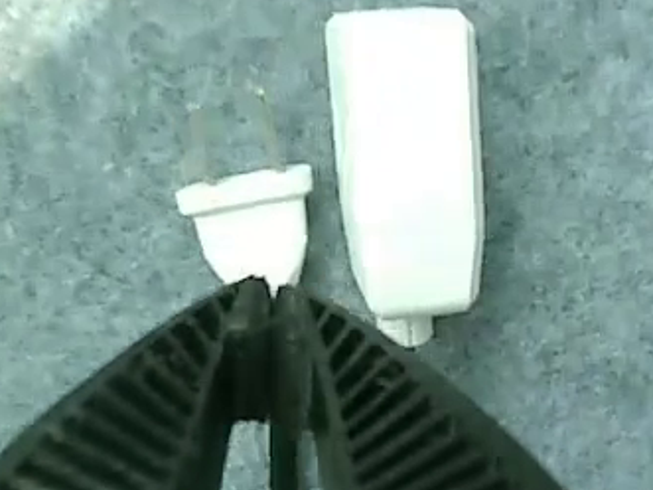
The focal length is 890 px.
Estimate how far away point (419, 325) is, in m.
0.169
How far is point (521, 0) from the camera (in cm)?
17.1
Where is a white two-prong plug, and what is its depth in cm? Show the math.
Location: (249, 218)
Opposite edges: (184, 185), (306, 194)
Size in pixels = sqrt((306 - 184)**2 + (194 - 185)**2) = 122 px
Physical size ~ 2.3 cm
Distance from the camera = focal length * physical size / size in pixels = 890 * 2.3 / 122 = 16.8 cm
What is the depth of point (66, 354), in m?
0.172
